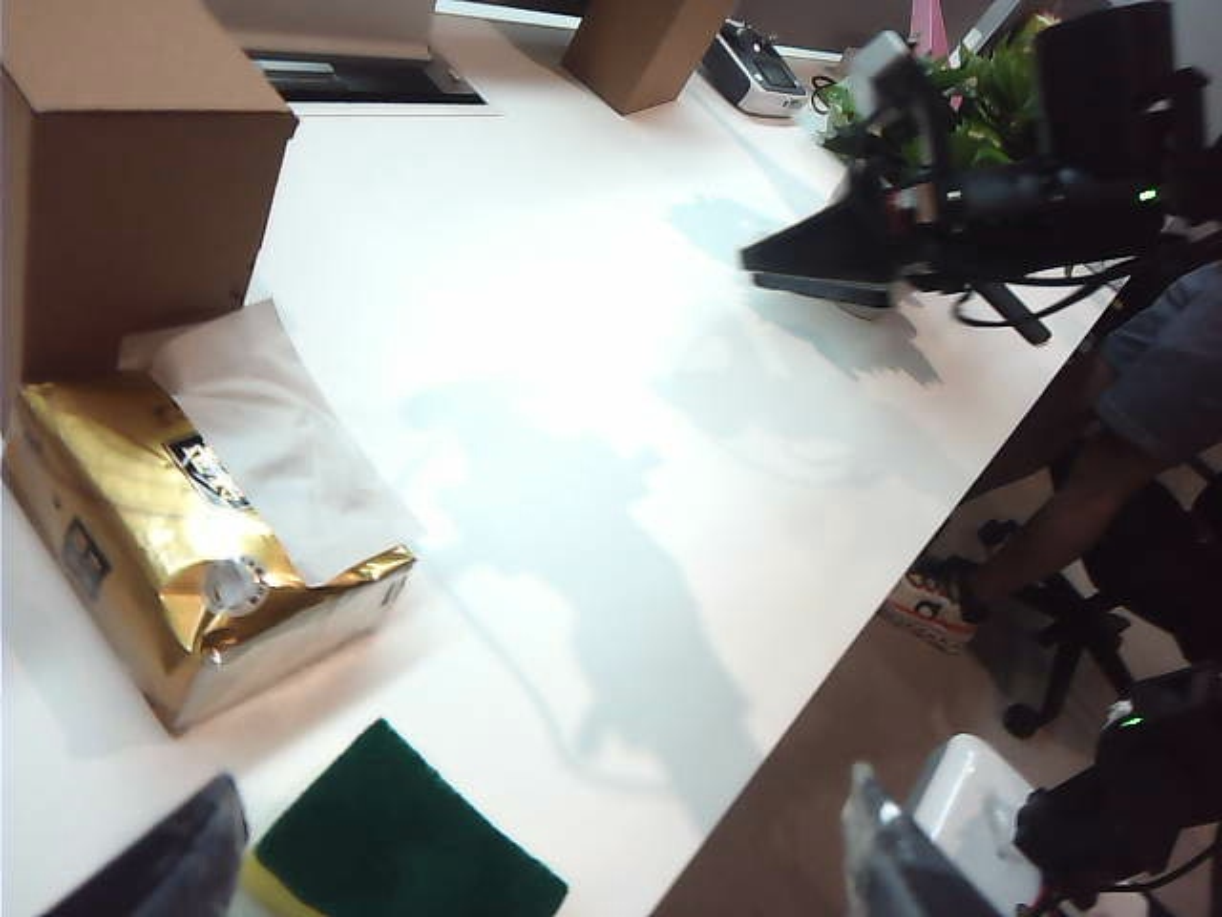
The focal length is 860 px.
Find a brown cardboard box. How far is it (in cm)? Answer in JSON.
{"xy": [634, 48], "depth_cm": 94.3}
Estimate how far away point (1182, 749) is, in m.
0.451
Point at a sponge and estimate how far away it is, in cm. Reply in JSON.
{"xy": [379, 839], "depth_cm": 31.9}
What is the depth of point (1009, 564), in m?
2.032
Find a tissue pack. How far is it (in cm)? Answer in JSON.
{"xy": [184, 577], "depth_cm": 31.4}
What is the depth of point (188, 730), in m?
0.337
